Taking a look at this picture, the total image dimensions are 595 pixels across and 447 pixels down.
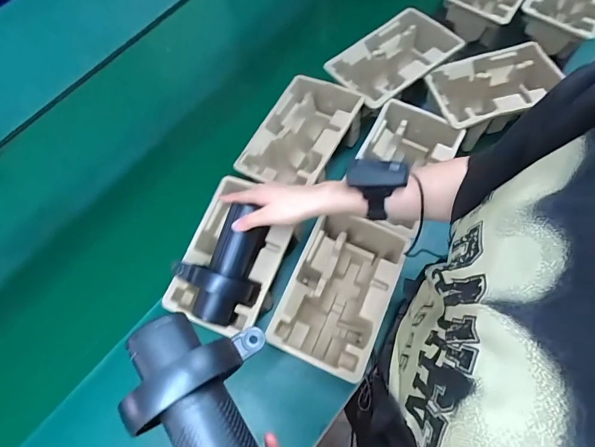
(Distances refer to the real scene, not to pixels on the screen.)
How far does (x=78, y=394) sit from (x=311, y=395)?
0.351m

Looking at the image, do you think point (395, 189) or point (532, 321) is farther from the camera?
point (395, 189)

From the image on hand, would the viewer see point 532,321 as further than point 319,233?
No

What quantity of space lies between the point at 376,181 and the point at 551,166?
20.1cm

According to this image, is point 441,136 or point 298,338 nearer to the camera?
point 298,338

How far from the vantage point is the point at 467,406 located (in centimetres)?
23.3

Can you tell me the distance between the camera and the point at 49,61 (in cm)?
124.2

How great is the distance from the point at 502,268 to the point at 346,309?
384mm

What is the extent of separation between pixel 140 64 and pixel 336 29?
0.674 m

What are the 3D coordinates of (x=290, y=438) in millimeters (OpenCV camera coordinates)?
(-10, 325, 568)

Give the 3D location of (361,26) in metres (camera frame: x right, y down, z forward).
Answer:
(0.232, -0.717, 1.368)

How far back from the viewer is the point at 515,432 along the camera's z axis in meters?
0.200

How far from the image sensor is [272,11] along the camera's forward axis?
1.237m

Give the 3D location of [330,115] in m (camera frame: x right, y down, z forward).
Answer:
(0.061, -0.202, 0.699)

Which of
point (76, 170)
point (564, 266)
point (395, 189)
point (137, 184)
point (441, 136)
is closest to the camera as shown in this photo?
point (564, 266)

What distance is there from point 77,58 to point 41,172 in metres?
0.563

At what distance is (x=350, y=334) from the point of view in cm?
62.0

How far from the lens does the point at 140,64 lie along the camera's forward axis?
3.707 ft

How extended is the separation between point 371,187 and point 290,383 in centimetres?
35.8

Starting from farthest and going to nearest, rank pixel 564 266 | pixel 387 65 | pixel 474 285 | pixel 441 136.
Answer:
1. pixel 387 65
2. pixel 441 136
3. pixel 474 285
4. pixel 564 266

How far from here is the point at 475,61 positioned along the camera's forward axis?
68.3 cm

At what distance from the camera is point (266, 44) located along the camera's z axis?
133.0 centimetres

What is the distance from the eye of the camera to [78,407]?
0.557m
